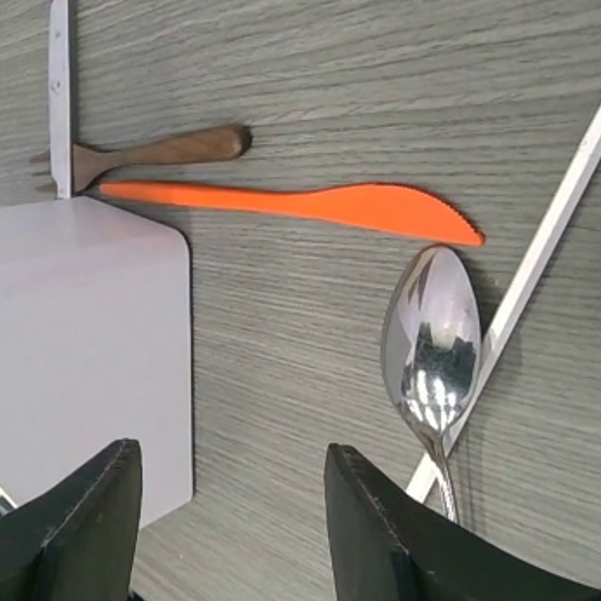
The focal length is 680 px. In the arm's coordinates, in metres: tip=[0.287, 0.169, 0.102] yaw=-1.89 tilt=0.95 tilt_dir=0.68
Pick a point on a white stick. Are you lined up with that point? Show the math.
White stick: pixel (589, 153)
Spot straight below the gripper: (437, 363)
Error right in the image ≈ 0.028 m
Error up in the image ≈ 0.061 m
Image right, in the arm's axes = (cos(yaw), sin(yaw)) = (cos(-1.89), sin(-1.89)) = (-0.314, -0.949)
Image up, in the arm's axes = (-sin(yaw), cos(yaw)) = (0.949, -0.314)
Move = error right · image right + error up · image up = 0.028 · (-0.314, -0.949) + 0.061 · (0.949, -0.314) = (0.049, -0.046) m
Goal = tip + move = (0.287, 0.169) + (0.049, -0.046) = (0.336, 0.123) m
Length of the move = √(0.049² + (-0.046)²) = 0.067 m
Lined up (within 0.02 m)? 0.067 ≥ 0.02, so no
